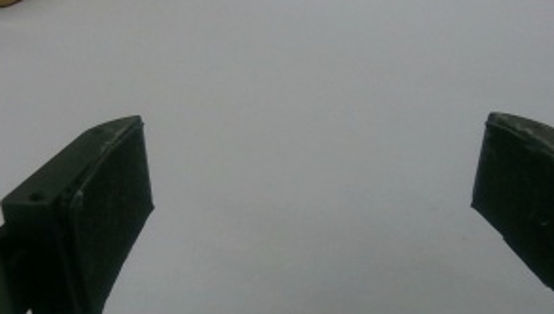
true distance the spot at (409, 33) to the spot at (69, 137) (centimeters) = 24
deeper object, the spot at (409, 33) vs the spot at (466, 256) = spot at (409, 33)
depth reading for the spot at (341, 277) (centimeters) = 15
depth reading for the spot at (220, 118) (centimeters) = 23
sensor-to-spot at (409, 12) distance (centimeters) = 33
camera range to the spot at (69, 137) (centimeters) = 23
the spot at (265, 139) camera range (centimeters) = 22
